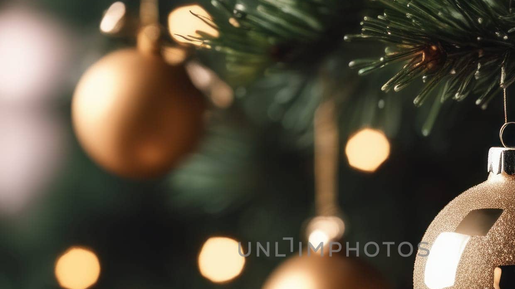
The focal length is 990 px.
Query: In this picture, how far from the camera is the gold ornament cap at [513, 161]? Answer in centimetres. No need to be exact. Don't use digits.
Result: Thirty-three centimetres
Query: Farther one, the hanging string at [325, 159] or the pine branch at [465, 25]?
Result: The hanging string
